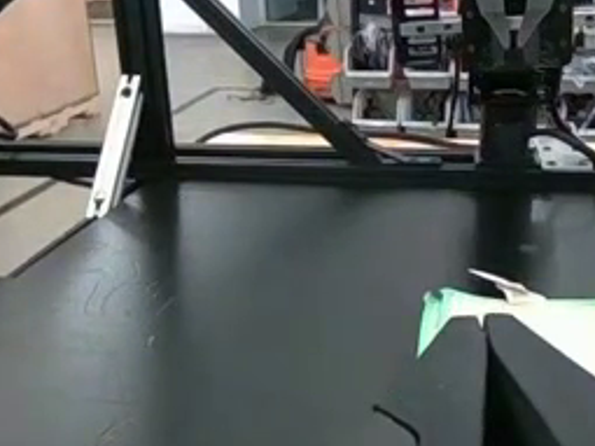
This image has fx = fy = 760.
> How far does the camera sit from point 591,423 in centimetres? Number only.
6.8
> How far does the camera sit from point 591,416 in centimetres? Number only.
6.9
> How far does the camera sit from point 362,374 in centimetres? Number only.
43.1
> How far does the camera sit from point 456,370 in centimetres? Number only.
8.2
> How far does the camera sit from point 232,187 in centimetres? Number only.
75.7
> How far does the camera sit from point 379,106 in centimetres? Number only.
251.5
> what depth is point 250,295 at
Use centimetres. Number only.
53.4
